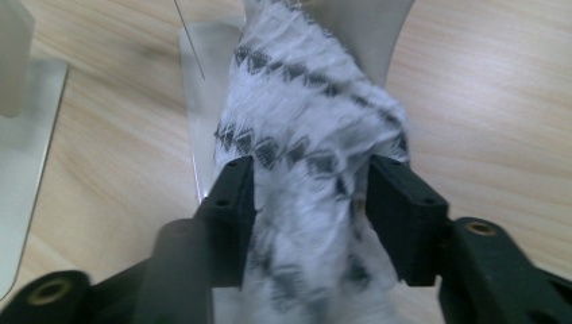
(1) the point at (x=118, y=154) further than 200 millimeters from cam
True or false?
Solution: false
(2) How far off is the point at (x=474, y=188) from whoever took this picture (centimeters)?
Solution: 13.6 centimeters
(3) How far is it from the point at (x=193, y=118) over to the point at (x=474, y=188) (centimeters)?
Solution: 14.3 centimeters
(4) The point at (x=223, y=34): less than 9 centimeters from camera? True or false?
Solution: false
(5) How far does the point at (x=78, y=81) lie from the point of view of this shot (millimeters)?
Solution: 169 millimeters
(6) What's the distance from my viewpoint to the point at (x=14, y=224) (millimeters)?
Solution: 129 millimeters
